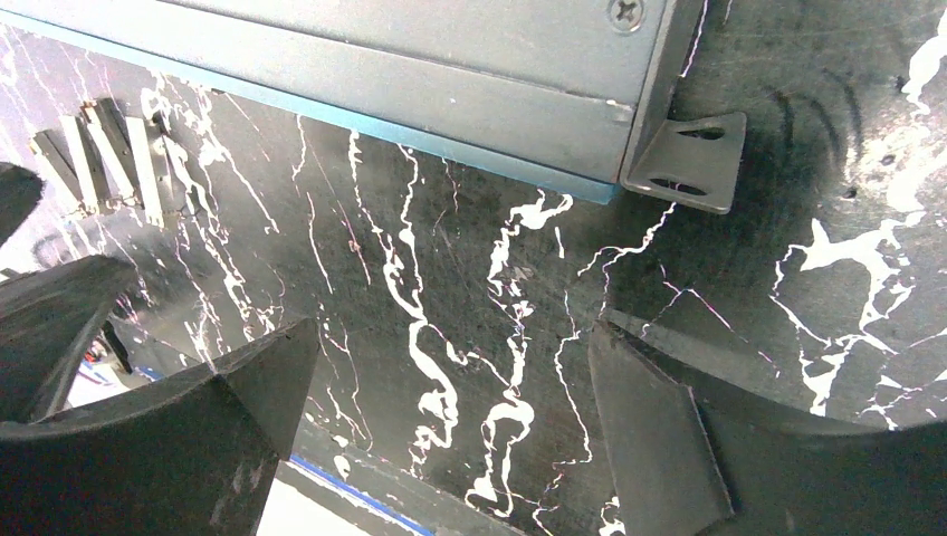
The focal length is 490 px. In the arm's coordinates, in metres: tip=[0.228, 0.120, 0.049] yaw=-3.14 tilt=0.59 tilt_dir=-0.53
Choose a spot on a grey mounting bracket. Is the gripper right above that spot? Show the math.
Grey mounting bracket: at (685, 172)
Where the gripper would land: (504, 270)
Offset right in the picture ≈ 0.054 m
Offset up in the picture ≈ 0.061 m
Picture right, in the arm's axes = (cos(yaw), sin(yaw)) = (cos(-3.14), sin(-3.14)) = (-1.000, -0.002)
Picture up, in the arm's axes = (-sin(yaw), cos(yaw)) = (0.002, -1.000)
Move = offset right × picture right + offset up × picture up = 0.054 × (-1.000, -0.002) + 0.061 × (0.002, -1.000) = (-0.054, -0.061) m
New position = tip + move = (0.228, 0.120) + (-0.054, -0.061) = (0.174, 0.059) m
Distance to move = √((-0.054)² + (-0.061)²) = 0.081 m
Lined up (within 0.02 m)? 0.081 ≥ 0.02, so no
